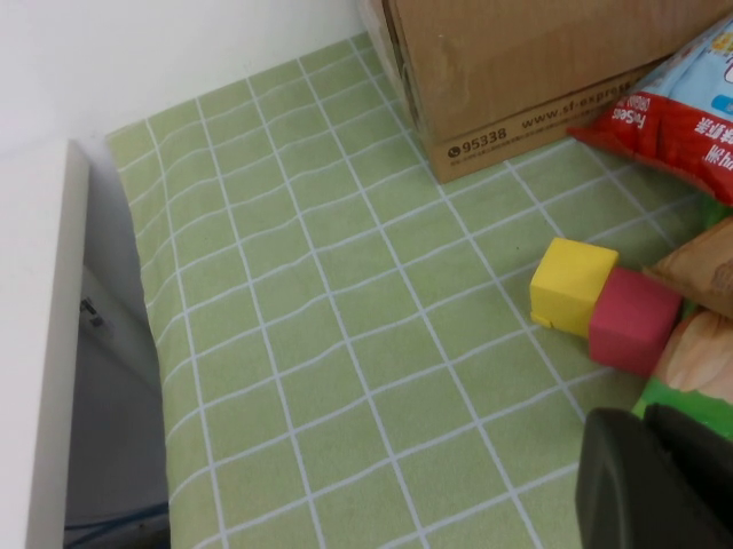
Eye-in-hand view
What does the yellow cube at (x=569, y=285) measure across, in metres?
around 0.035 metres
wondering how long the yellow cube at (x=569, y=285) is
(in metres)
around 0.050 metres
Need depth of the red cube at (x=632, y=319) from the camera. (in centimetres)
around 33.9 centimetres
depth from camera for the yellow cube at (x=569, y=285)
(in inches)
around 14.2 inches
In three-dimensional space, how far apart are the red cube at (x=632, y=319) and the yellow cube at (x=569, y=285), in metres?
around 0.037 metres
